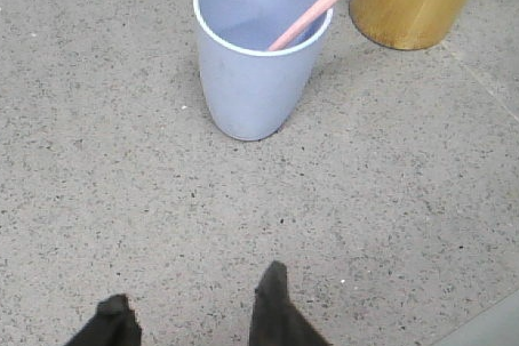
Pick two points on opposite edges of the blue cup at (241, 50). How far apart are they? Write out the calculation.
Actual size ≈ 6.9 cm
Opposite edges: (198, 50), (320, 50)
Size in pixels = 320 − 198 = 122 px
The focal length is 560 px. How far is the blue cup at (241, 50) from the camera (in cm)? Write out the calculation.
Depth = focal length × actual size / size in pixels = 560 × 6.9 / 122 = 31.7 cm
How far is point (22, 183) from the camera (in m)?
0.38
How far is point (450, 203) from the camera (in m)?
0.38
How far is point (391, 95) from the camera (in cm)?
41.8
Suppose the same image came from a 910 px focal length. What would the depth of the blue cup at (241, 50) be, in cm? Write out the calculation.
Depth = focal length × actual size / size in pixels = 910 × 6.9 / 122 = 51.5 cm
